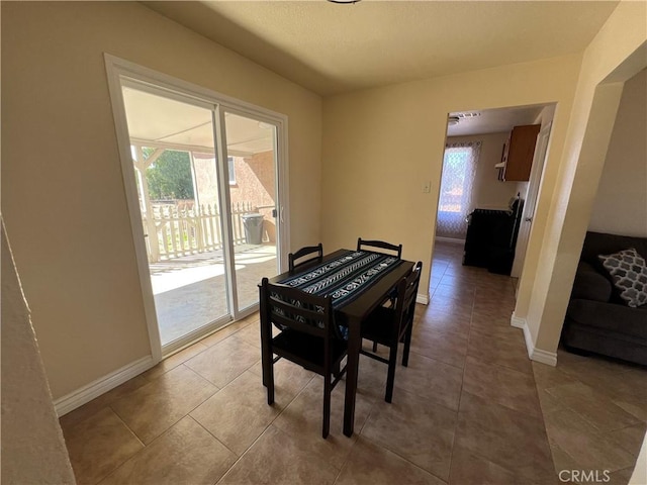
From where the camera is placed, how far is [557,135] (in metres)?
2.19

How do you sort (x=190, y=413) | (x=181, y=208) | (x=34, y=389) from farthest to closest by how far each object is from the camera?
(x=181, y=208), (x=190, y=413), (x=34, y=389)

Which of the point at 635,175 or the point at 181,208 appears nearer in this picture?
the point at 635,175

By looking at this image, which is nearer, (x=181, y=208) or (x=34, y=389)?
(x=34, y=389)

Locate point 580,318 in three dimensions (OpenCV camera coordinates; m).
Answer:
(2.00, 0.59, 2.01)

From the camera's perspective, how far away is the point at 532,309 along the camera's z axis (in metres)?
2.36

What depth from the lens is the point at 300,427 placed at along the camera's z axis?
1485mm

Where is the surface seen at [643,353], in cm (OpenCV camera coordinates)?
(237, 82, 192)

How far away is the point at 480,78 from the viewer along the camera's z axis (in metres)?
2.38

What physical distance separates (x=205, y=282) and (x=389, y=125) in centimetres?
309

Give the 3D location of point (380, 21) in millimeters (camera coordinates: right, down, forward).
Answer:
(374, -1447, 1691)

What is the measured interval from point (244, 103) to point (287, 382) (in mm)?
2315

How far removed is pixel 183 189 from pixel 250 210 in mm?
1173

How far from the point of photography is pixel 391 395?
5.45 feet

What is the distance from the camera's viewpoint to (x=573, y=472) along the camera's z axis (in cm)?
128

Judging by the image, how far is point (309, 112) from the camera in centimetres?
309

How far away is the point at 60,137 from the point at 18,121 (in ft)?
0.49

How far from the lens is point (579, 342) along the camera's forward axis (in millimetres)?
2057

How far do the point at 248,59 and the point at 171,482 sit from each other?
2.92 m

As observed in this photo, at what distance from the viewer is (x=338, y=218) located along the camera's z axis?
3.46 metres

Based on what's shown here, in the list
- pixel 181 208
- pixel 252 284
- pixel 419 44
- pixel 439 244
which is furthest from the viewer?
pixel 439 244

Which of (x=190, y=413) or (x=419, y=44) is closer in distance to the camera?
(x=190, y=413)

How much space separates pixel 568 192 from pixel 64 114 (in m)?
3.18
